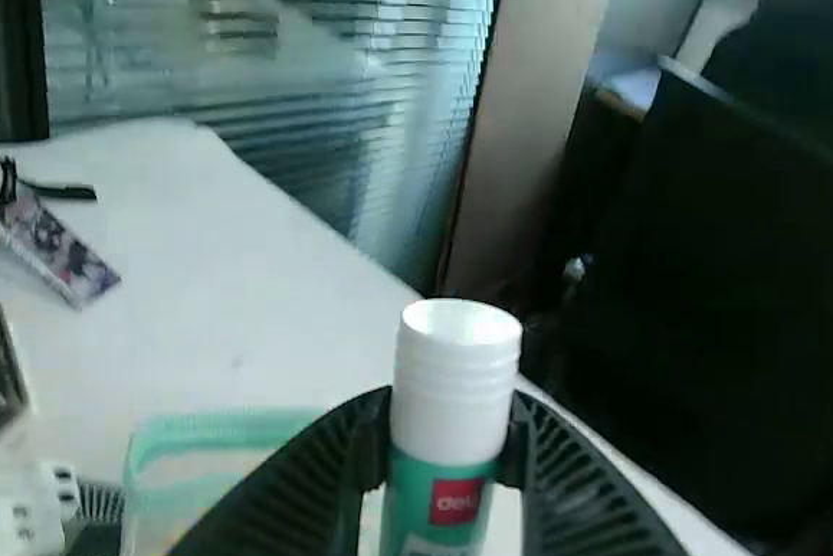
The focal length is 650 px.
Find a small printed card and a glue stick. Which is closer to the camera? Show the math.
Small printed card: pixel (55, 249), depth ≈ 51.6 cm
Glue stick: pixel (448, 431), depth ≈ 12.0 cm
Compare the depths: 12.0 < 51.6
Closer to the camera: glue stick
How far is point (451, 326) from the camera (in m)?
0.119
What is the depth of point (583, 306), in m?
0.975
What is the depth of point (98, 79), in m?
0.710
